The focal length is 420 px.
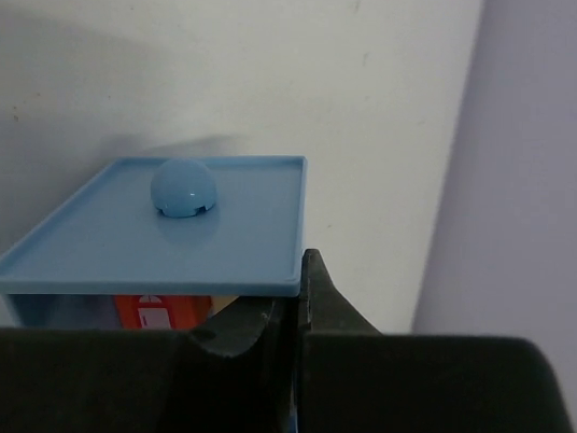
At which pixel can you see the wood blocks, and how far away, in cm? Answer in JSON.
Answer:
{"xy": [164, 312], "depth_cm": 13.0}

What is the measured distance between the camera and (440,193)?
55.3 centimetres

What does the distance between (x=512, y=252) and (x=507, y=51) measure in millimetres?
261

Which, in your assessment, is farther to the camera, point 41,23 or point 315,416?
point 41,23

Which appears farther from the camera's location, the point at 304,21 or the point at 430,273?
the point at 430,273

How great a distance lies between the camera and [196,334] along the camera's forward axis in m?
0.078

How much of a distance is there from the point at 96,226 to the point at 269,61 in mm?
128

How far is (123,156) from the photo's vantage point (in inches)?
6.42

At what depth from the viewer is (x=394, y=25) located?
31.7 cm

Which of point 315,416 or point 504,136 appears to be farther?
point 504,136

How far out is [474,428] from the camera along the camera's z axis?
29mm

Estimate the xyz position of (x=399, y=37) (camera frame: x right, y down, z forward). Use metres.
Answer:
(0.090, -0.144, 0.330)

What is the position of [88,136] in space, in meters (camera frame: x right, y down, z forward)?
(-0.069, -0.028, 0.150)

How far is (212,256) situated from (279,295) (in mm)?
24

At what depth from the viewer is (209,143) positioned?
196mm

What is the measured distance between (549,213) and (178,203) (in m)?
0.525

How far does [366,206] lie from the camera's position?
360 mm

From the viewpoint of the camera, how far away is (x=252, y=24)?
0.649 feet
